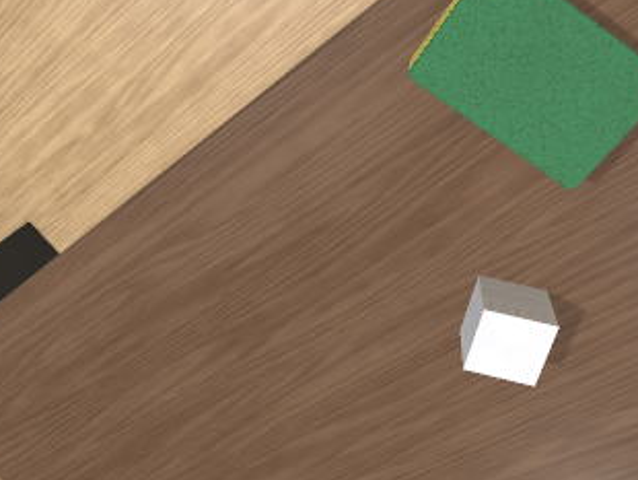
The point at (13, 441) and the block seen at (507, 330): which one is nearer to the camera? block seen at (507, 330)
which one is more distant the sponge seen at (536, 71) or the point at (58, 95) point at (58, 95)
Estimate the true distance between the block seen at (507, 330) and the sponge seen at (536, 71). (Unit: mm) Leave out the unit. 147
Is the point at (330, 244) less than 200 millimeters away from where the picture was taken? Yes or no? No
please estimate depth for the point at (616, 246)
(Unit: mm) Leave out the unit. 406
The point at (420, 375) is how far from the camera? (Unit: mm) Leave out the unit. 465
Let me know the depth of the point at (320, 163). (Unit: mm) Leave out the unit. 411
